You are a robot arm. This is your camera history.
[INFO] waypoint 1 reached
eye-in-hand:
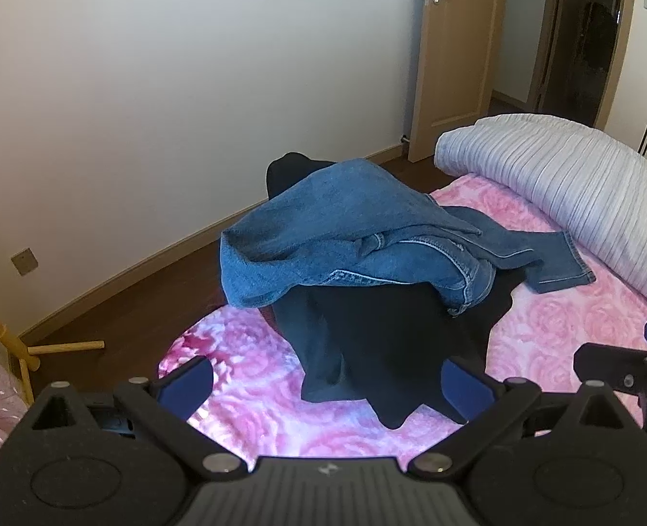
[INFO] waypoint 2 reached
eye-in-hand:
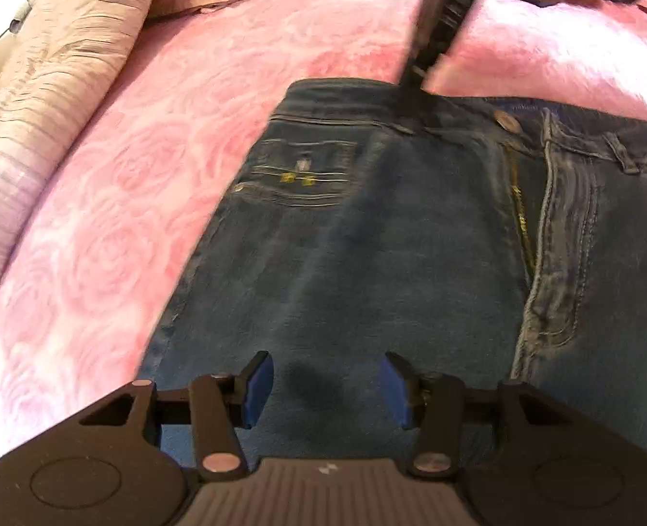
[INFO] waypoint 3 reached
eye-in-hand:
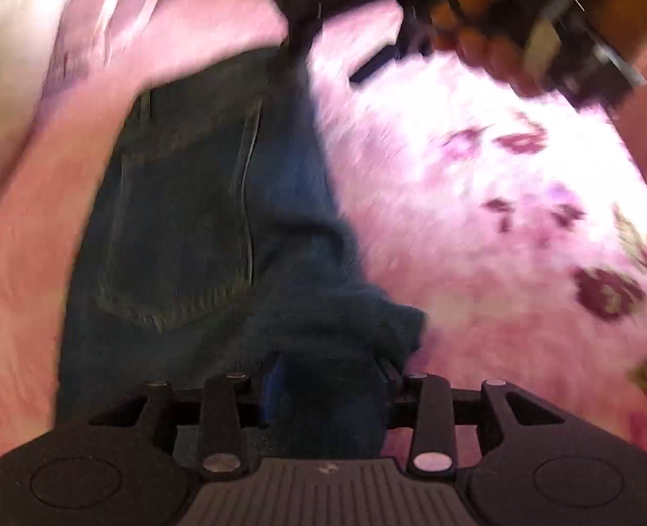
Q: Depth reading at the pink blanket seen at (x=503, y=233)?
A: roughly 23.3 cm
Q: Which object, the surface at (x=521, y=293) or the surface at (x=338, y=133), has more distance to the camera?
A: the surface at (x=338, y=133)
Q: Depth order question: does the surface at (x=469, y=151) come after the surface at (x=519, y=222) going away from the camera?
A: yes
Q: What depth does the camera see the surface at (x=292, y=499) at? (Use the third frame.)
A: roughly 5.2 cm
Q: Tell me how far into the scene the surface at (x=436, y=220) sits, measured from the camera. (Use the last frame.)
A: roughly 24.6 cm
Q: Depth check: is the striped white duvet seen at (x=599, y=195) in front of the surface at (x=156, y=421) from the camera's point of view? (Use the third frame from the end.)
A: no
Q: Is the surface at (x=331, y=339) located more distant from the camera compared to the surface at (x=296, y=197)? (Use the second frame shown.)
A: no
